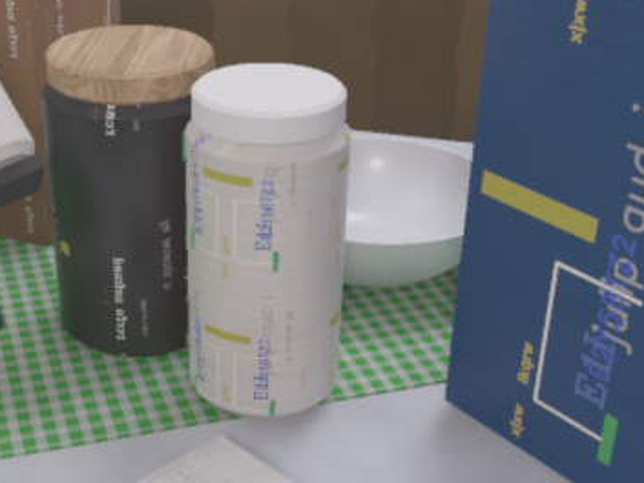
At what distance from the camera does the jar seen at 265,236 appear? Answer in inches. Digits only.
18.7
At what distance from the camera does the surface at 623,474 appear? Answer in inches. Digits only.
18.4
At what distance from the camera does the surface at 254,237 appear? Answer in inches. Digits only.
18.7
At what distance from the camera does the surface at 436,325 appear? Answer in inches. Digits only.
23.8
At what distance from the camera does the surface at 8,287 appear? Answer in inches. Digits only.
24.5
